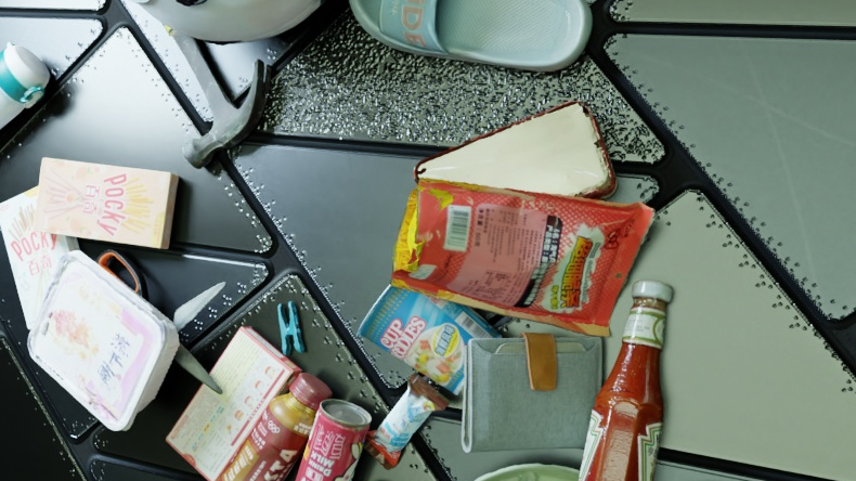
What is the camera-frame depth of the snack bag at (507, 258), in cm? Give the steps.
Opposite edges: (401, 220), (629, 275)
Actual size across the view ≈ 20.5 cm
Size in the image = sqrt((629 - 401)^2 + (275 - 220)^2) = 235 px
Focal length ≈ 990 px
Depth = focal length * actual size / size in the image = 990 * 20.5 / 235 = 86.4 cm
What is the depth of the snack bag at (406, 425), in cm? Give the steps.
Opposite edges: (434, 385), (372, 456)
Actual size across the view ≈ 9.1 cm
Size in the image = sqrt((434 - 372)^2 + (456 - 385)^2) = 94 px
Depth = focal length * actual size / size in the image = 990 * 9.1 / 94 = 95.8 cm
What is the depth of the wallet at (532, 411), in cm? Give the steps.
Opposite edges: (463, 392), (597, 392)
Actual size across the view ≈ 11.9 cm
Size in the image = 597 - 463 = 134 px
Depth = focal length * actual size / size in the image = 990 * 11.9 / 134 = 87.9 cm
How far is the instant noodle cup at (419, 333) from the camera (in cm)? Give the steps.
Opposite edges: (359, 323), (463, 389)
Actual size across the view ≈ 11.5 cm
Size in the image = sqrt((463 - 359)^2 + (389 - 323)^2) = 123 px
Depth = focal length * actual size / size in the image = 990 * 11.5 / 123 = 92.6 cm
